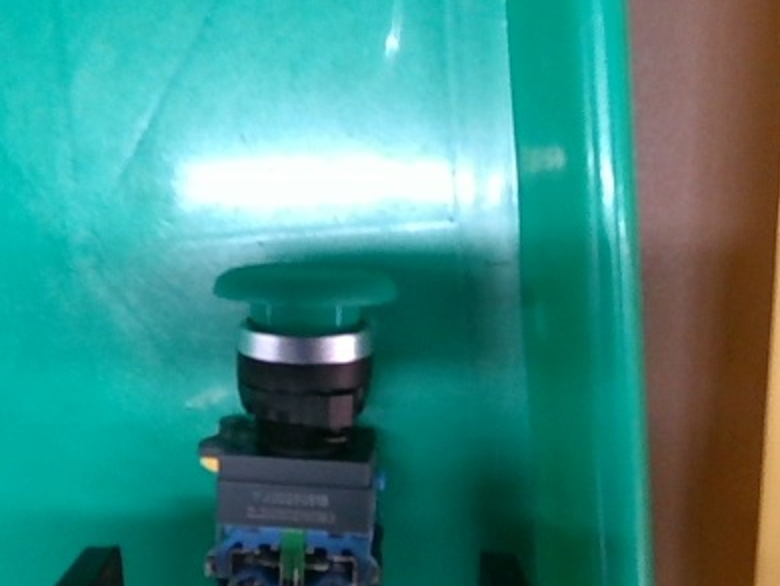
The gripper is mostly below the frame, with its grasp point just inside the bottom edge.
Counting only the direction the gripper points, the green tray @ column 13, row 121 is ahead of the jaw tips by 37 mm.
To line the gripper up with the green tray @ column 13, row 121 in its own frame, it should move 73 mm to the left and 101 mm up.
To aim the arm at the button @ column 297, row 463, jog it 2 mm to the left and 27 mm up.
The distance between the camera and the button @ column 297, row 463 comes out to 161 mm.
